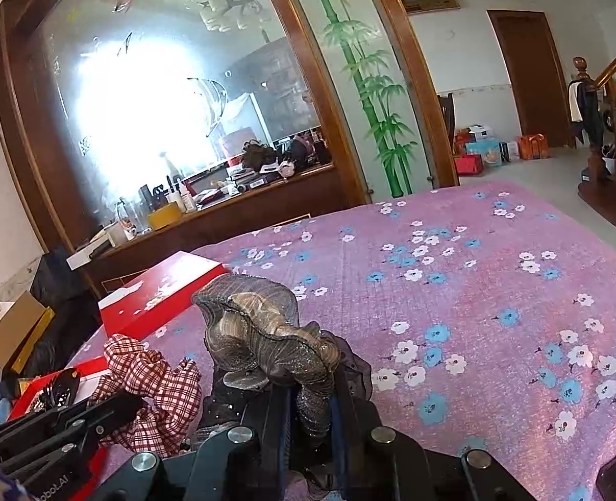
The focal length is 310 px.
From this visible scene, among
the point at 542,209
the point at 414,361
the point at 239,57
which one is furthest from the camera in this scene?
the point at 239,57

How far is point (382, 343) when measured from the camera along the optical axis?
0.891 ft

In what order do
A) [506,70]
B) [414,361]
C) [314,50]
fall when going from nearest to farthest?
[414,361] < [314,50] < [506,70]

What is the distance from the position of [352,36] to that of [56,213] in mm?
1367

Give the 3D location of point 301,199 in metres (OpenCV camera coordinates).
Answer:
(-0.017, -0.133, 0.817)

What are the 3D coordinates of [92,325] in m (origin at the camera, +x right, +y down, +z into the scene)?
(-0.941, 0.294, 1.098)

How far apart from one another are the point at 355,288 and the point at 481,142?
3893 millimetres

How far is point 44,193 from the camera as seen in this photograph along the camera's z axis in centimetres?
102.9

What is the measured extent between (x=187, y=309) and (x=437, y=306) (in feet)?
1.258

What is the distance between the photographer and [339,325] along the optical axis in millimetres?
321

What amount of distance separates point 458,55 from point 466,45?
206 mm

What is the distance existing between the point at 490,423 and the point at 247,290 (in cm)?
17.9

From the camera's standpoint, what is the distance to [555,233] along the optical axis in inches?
12.84

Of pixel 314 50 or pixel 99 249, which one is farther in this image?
pixel 99 249

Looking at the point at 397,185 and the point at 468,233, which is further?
the point at 397,185

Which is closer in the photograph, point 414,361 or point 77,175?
point 414,361

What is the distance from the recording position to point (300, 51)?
2.209 ft

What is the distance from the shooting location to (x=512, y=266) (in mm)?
303

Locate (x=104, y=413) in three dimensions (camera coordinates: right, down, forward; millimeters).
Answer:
(-115, 87, 130)

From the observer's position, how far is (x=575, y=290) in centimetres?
22.6

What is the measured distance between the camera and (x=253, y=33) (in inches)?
31.06

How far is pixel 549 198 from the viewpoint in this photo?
2078mm

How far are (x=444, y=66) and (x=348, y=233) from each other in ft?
13.030
